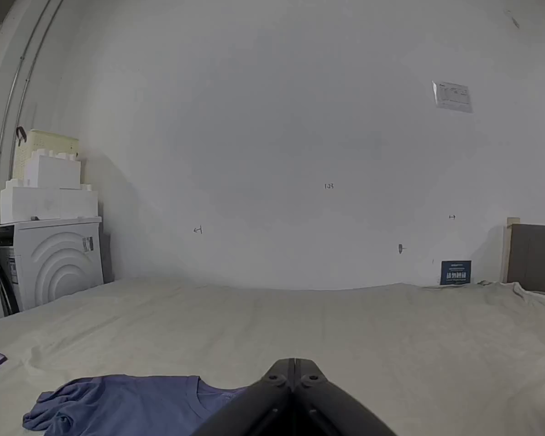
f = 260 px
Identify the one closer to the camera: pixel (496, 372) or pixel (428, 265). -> Pixel (496, 372).
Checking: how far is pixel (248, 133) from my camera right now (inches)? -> 48.1 inches.
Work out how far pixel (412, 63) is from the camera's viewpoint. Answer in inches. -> 42.2 inches.
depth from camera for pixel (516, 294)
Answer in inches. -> 26.5 inches.
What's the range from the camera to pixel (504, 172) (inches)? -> 38.6 inches.
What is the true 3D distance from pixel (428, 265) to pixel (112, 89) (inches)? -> 84.4 inches.
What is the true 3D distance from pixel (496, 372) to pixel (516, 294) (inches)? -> 24.4 inches.
